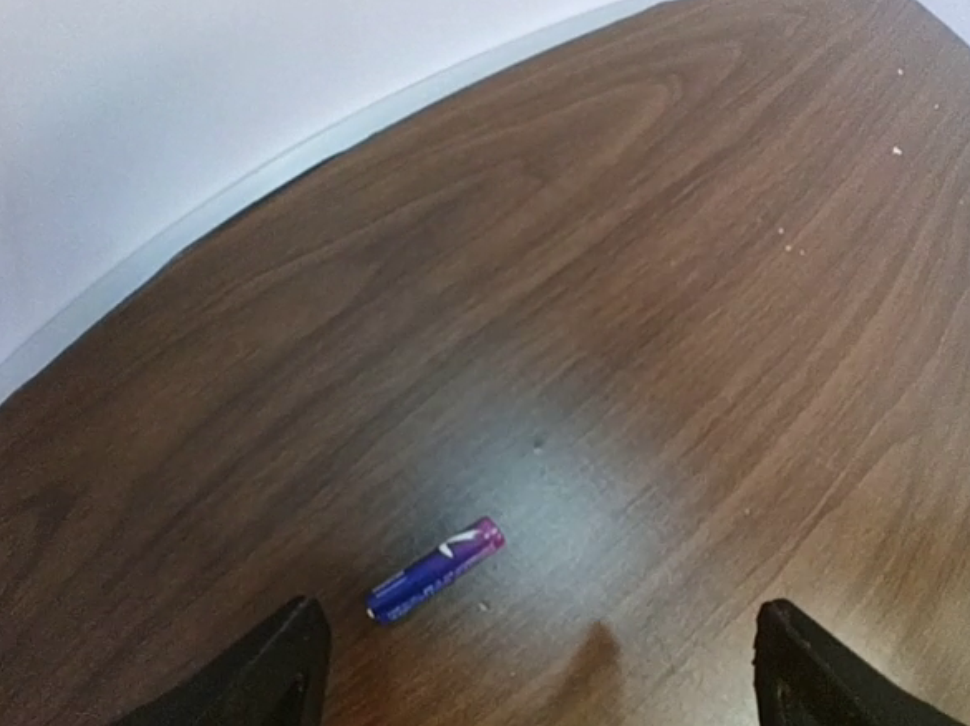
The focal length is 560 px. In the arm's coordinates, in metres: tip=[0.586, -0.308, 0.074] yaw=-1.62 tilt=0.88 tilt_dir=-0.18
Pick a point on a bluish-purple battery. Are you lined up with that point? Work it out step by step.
Bluish-purple battery: pixel (475, 544)
Where the gripper would land, going straight down: (507, 621)
Offset right in the picture ~ -0.010 m
Offset up in the picture ~ 0.022 m
Picture right, in the arm's axes = (cos(yaw), sin(yaw)) = (cos(-1.62), sin(-1.62)) = (-0.049, -0.999)
Picture up, in the arm's axes = (-sin(yaw), cos(yaw)) = (0.999, -0.049)
Move = offset right * picture right + offset up * picture up = -0.010 * (-0.049, -0.999) + 0.022 * (0.999, -0.049) = (0.022, 0.009) m
Goal = tip + move = (0.586, -0.308) + (0.022, 0.009) = (0.608, -0.299) m
Distance to move = sqrt(0.022**2 + 0.009**2) = 0.024 m
Lined up (within 0.02 m)? 0.024 >= 0.02, so no
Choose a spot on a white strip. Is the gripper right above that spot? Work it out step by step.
White strip: pixel (62, 330)
Where the gripper would land, going straight down: (507, 621)
Offset right in the picture ~ -0.171 m
Offset up in the picture ~ 0.079 m
Picture right, in the arm's axes = (cos(yaw), sin(yaw)) = (cos(-1.62), sin(-1.62)) = (-0.049, -0.999)
Picture up, in the arm's axes = (-sin(yaw), cos(yaw)) = (0.999, -0.049)
Move = offset right * picture right + offset up * picture up = -0.171 * (-0.049, -0.999) + 0.079 * (0.999, -0.049) = (0.087, 0.167) m
Goal = tip + move = (0.586, -0.308) + (0.087, 0.167) = (0.673, -0.141) m
Distance to move = sqrt(0.087**2 + 0.167**2) = 0.188 m
Lined up (within 0.02 m)? 0.188 >= 0.02, so no
